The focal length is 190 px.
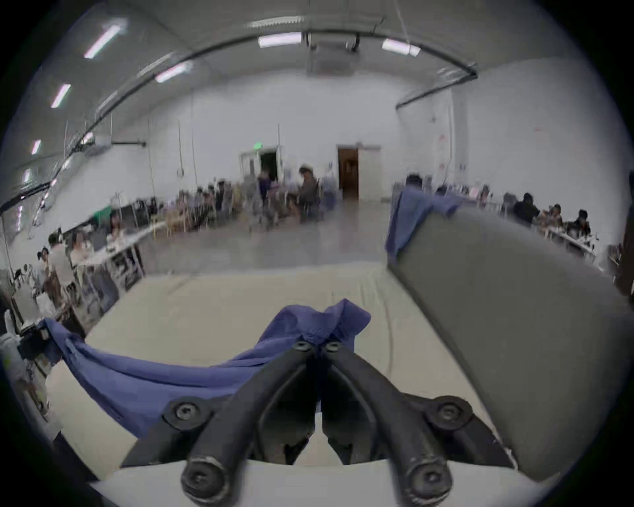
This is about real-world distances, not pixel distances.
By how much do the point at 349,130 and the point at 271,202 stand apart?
4.549 m

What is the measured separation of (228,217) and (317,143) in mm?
4091

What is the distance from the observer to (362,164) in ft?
20.920

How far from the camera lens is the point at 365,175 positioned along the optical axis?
6547 millimetres

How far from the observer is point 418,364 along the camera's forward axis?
536 millimetres

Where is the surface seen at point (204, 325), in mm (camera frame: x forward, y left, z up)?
(772, 548, -351)

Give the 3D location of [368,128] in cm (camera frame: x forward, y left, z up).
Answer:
(579.2, -190.7, 462.8)

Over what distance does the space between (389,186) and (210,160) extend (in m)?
7.063

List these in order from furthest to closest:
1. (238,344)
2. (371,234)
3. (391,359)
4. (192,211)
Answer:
1. (192,211)
2. (371,234)
3. (238,344)
4. (391,359)

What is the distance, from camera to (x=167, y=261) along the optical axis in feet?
9.180

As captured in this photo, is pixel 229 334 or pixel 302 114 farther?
pixel 302 114

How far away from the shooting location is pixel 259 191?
3.497 metres

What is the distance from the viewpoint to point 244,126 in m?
5.525

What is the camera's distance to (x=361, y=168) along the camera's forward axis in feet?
21.117

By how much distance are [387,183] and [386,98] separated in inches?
138.67

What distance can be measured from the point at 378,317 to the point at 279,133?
273.75 inches

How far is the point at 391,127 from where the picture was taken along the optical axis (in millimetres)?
5751

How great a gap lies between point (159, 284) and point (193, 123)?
7692 mm

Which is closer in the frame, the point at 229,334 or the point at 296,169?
the point at 229,334

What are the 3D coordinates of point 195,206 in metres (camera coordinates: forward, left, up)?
(4.393, 3.333, 1.292)

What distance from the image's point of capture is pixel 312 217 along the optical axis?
15.029 ft

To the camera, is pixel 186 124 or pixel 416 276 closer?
pixel 416 276

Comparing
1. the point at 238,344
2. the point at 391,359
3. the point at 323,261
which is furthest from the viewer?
the point at 323,261
